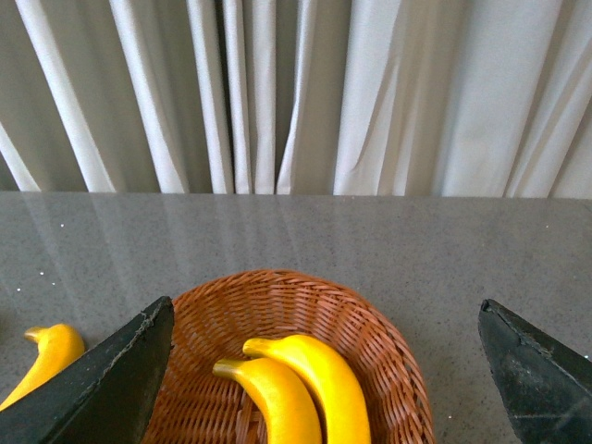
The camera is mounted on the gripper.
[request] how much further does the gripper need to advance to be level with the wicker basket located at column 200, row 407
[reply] 11.3 cm.
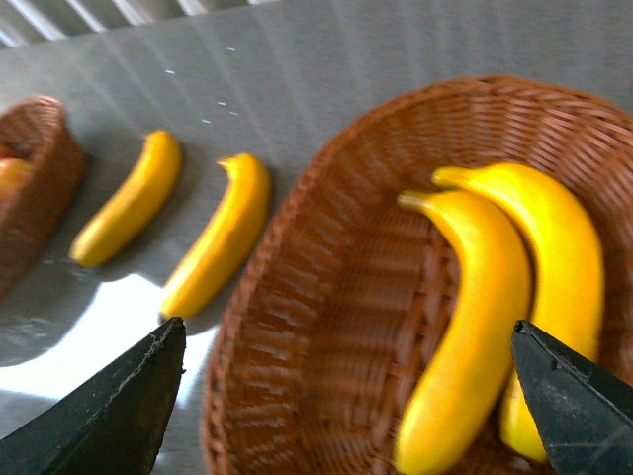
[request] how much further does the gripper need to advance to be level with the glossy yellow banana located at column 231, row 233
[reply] 21.9 cm.
